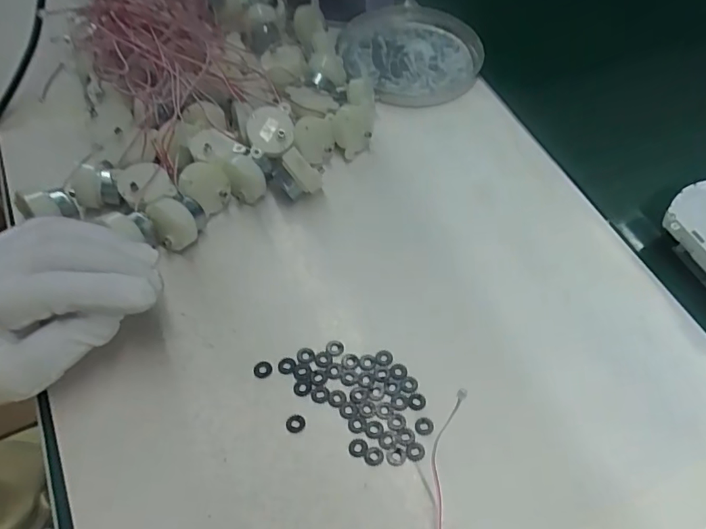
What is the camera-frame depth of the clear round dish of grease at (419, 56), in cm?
45.1
